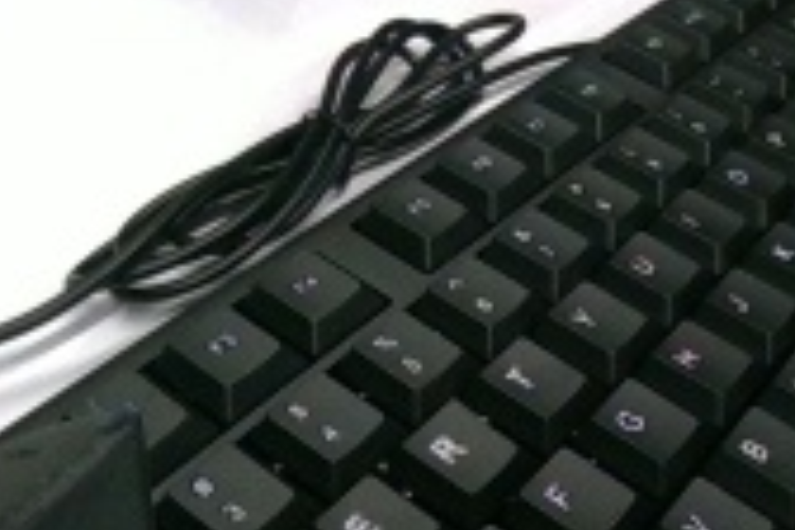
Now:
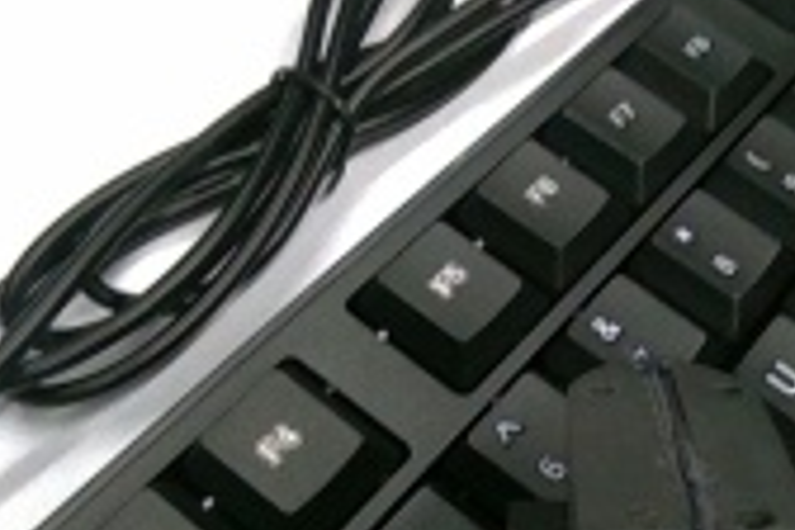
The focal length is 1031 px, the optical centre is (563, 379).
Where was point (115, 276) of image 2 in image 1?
[185, 231]
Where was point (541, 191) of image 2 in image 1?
[481, 163]
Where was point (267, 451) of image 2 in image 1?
[299, 288]
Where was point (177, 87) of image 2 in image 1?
[233, 135]
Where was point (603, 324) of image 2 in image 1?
[520, 232]
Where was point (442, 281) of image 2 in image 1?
[414, 206]
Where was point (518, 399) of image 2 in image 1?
[463, 269]
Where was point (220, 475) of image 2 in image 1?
[269, 302]
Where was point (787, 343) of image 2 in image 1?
[645, 245]
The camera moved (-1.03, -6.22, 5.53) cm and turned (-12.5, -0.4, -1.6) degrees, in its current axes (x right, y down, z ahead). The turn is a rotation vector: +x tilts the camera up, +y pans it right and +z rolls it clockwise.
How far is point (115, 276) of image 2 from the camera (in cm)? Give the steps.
In image 1: (185, 231)
Lens distortion: small
With the camera's turn undone = (185, 231) rotated by (12.5, 0.4, 1.6) degrees = (179, -21)
Parallax in y = -21 - 276 = -297 px
Pixels from centre = -21 - 379 = -400 px
Depth = (focal length * move down - pixels from centre * move ahead) / parallax = (1031 * (-6.22) - (-400) * 5.53) / (-297) = (-6412.82 - (-2212)) / (-297) = -4200.82 / (-297) = 14.1 cm
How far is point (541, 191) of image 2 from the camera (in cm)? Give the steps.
In image 1: (481, 163)
Lens distortion: small
With the camera's turn undone = (481, 163) rotated by (12.5, 0.4, 1.6) degrees = (492, -89)
Parallax in y = -89 - 191 = -280 px
Pixels from centre = -89 - 379 = -468 px
Depth = (focal length * move down - pixels from centre * move ahead) / parallax = (1031 * (-6.22) - (-468) * 5.53) / (-280) = (-6412.82 - (-2588.04)) / (-280) = -3824.78 / (-280) = 13.7 cm
